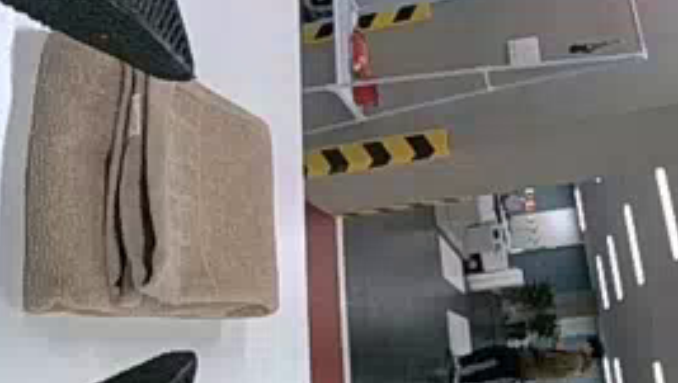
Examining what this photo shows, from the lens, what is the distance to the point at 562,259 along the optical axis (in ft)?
37.415

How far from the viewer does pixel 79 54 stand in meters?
0.352

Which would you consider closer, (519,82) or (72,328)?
(72,328)

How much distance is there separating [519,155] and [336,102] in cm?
83.0

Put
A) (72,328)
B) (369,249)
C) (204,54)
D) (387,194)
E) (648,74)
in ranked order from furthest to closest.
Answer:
(369,249) > (387,194) > (648,74) > (204,54) > (72,328)

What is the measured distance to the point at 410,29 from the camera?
8.036 feet

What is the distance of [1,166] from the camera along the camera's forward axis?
318 mm

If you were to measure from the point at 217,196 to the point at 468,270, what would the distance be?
29.322ft

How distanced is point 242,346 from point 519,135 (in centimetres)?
187.6

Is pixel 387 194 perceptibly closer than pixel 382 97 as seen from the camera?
No

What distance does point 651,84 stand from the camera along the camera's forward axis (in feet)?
6.526

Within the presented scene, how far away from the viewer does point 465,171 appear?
2508 mm

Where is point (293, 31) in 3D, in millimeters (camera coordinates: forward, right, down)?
(738, -56, -207)

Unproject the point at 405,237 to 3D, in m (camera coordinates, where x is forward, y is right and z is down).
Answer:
(5.015, 0.616, 0.420)

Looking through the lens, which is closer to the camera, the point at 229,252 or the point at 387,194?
the point at 229,252

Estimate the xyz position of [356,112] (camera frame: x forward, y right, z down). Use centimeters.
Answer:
(225.2, 8.0, -31.7)

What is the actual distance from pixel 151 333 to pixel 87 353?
5.8cm

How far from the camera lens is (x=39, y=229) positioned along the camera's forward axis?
0.322 metres

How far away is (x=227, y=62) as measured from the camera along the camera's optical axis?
0.567 meters

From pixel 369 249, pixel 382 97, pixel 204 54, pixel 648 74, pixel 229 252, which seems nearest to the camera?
pixel 229 252

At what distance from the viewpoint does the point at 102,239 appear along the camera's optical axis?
0.350 m

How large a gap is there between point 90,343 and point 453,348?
21.868 feet

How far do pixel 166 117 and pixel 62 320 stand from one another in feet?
0.449
